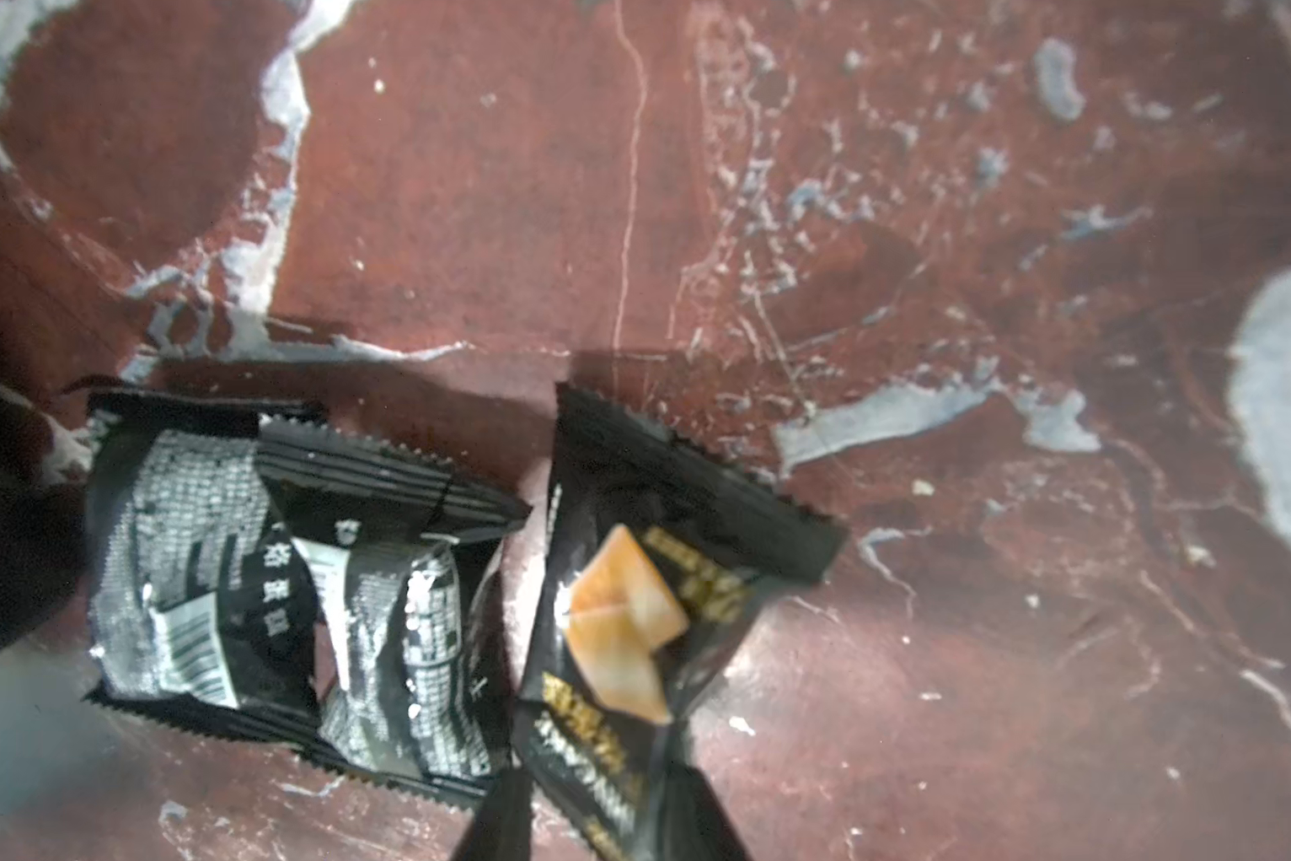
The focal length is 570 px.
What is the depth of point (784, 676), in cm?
11.8
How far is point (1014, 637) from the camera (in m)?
0.105
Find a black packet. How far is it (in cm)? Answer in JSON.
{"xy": [399, 530], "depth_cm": 10.2}
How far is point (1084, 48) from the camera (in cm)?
7.7
